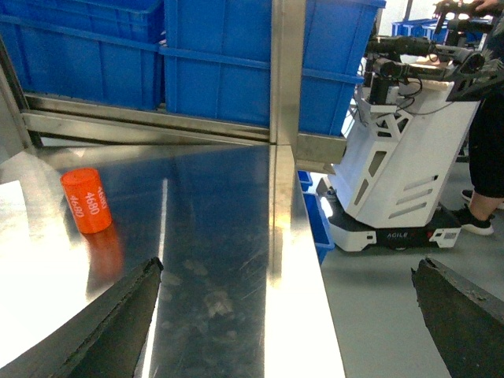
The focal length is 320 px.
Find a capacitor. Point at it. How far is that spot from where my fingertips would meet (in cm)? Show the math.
Where the fingertips would meet: pixel (284, 267), depth ≈ 10.1 cm
Capacitor: pixel (87, 201), depth ≈ 42.5 cm
Forward = object depth - fingertip depth = 42.5 - 10.1 = 32.4 cm
Right of the fingertips ≈ -23.8 cm
Down from the fingertips ≈ -1.6 cm
Distance = sqrt(forward^2 + right^2 + down^2) = sqrt(32.4^2 + (-23.8)^2 + (-1.6)^2) = 40.2 cm
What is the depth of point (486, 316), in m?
0.07
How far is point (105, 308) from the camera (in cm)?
7.8
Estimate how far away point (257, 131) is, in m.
0.78
